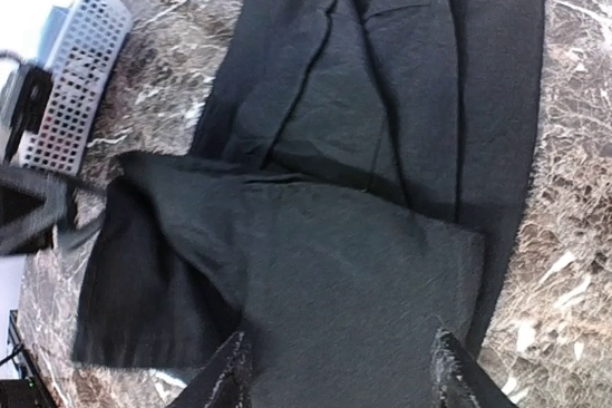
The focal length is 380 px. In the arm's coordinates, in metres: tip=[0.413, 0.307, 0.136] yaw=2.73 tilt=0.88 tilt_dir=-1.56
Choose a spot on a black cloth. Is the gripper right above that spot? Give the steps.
Black cloth: at (336, 216)
Where the gripper would land: (434, 314)
Offset right in the picture ≈ -0.049 m
Offset up in the picture ≈ 0.055 m
Picture right, in the arm's axes = (cos(yaw), sin(yaw)) = (cos(2.73), sin(2.73)) = (-0.916, 0.400)
Picture up, in the arm's axes = (-sin(yaw), cos(yaw)) = (-0.400, -0.916)
Move = offset right × picture right + offset up × picture up = -0.049 × (-0.916, 0.400) + 0.055 × (-0.400, -0.916) = (0.023, -0.070) m
Target = tip + move = (0.413, 0.307) + (0.023, -0.070) = (0.436, 0.237) m
Distance to move = √(0.023² + (-0.070)²) = 0.074 m
Lined up (within 0.02 m)? 0.074 ≥ 0.02, so no
